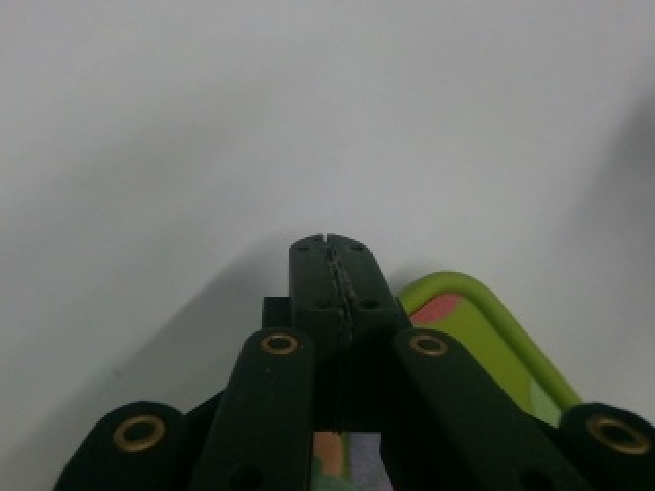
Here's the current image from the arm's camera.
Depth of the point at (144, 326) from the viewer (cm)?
10.8cm
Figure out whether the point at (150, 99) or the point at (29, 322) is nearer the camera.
the point at (29, 322)
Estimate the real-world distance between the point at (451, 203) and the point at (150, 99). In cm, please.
10.2cm
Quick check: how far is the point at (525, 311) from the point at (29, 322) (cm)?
13.7cm
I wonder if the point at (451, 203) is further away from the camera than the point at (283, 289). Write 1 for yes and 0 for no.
1
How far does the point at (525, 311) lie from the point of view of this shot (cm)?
14.0cm
